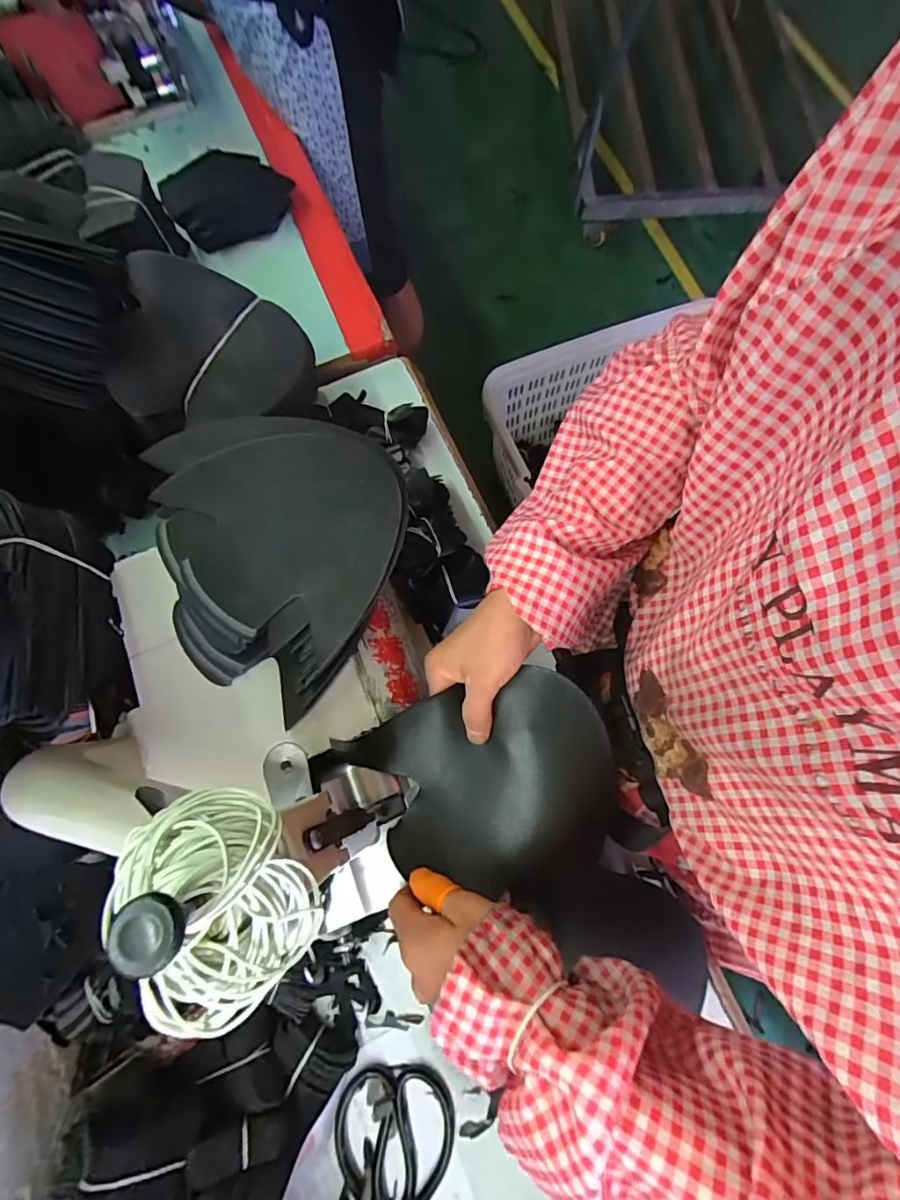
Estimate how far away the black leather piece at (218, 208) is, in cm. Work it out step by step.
Opposite edges: (158, 189), (294, 189)
Real size ≈ 18.4 cm
Apparent size = 294 − 158 = 136 px
Focal length ≈ 500 px
Distance = focal length × real size / apparent size = 500 × 18.4 / 136 = 67.6 cm
